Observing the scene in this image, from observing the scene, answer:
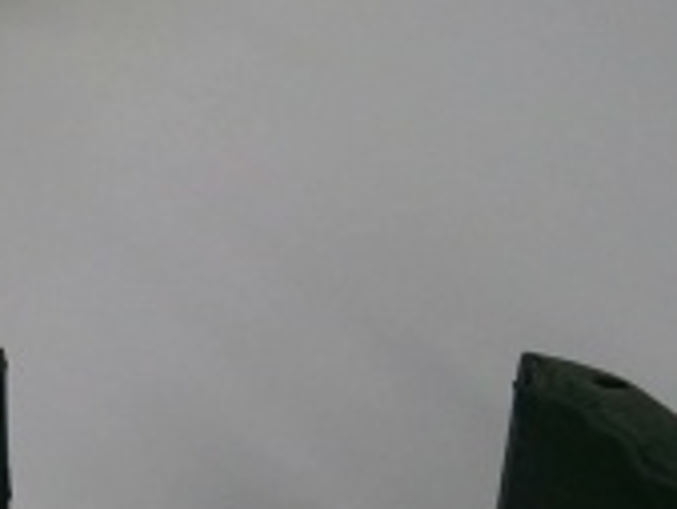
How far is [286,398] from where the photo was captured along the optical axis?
0.202 metres

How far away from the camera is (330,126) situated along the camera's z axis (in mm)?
257

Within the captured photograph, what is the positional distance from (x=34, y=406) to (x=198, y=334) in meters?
0.045

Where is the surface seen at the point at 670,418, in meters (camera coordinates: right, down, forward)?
(0.031, 0.016, 0.089)

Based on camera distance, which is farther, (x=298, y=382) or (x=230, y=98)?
(x=230, y=98)

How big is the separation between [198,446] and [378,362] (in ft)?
0.151

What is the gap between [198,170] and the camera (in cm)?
25.1

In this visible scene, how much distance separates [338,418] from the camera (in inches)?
7.80

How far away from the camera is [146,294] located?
0.225 m

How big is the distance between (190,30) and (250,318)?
12.0 centimetres

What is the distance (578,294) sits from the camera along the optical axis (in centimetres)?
21.5

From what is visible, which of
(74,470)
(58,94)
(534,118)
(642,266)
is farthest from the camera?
(58,94)

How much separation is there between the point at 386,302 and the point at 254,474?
0.178ft

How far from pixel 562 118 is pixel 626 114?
0.016m

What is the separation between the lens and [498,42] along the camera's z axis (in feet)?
0.894

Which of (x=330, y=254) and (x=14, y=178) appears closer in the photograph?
(x=330, y=254)

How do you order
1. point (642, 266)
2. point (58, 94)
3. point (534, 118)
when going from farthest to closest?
1. point (58, 94)
2. point (534, 118)
3. point (642, 266)

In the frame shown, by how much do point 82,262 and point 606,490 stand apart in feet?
0.583

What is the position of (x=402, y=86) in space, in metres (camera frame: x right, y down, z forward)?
(0.017, -0.048, 0.264)

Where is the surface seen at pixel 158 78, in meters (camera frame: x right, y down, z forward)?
(-0.058, -0.056, 0.278)

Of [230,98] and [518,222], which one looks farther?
[230,98]

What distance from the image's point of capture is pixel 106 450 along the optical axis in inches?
7.71

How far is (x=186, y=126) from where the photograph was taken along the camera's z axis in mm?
263
